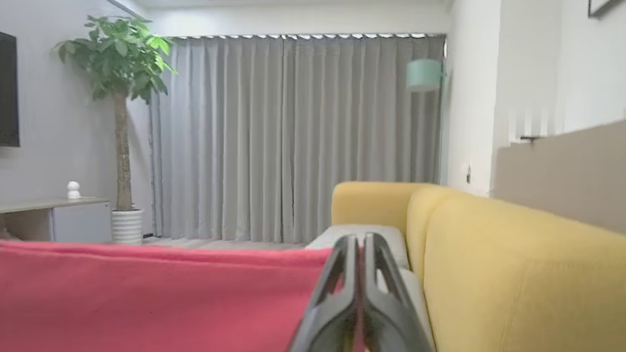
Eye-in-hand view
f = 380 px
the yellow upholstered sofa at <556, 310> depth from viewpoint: 0.45 metres
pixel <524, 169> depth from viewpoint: 1.30 metres
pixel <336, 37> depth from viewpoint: 3.72 metres
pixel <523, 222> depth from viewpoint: 0.67 metres
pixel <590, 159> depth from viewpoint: 0.84 metres
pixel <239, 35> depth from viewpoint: 3.89 metres
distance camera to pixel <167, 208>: 4.10 metres
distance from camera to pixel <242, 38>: 3.93 metres
